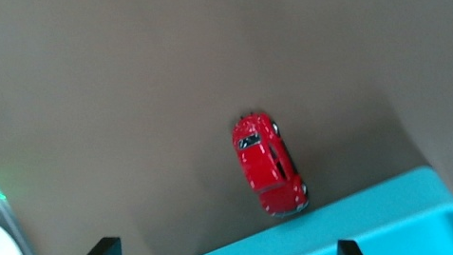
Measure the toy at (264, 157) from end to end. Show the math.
Actual size ~ 9.7 cm
Edges: (245, 116), (291, 213)
Size in pixels = sqrt((291 - 245)**2 + (213 - 116)**2) = 107 px
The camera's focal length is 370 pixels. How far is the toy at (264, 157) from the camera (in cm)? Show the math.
Distance = focal length * actual size / size in pixels = 370 * 9.7 / 107 = 33.5 cm
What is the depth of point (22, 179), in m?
0.427
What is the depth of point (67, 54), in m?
0.376
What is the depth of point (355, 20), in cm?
29.8
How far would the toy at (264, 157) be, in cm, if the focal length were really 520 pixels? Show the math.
Distance = focal length * actual size / size in pixels = 520 * 9.7 / 107 = 47.1 cm
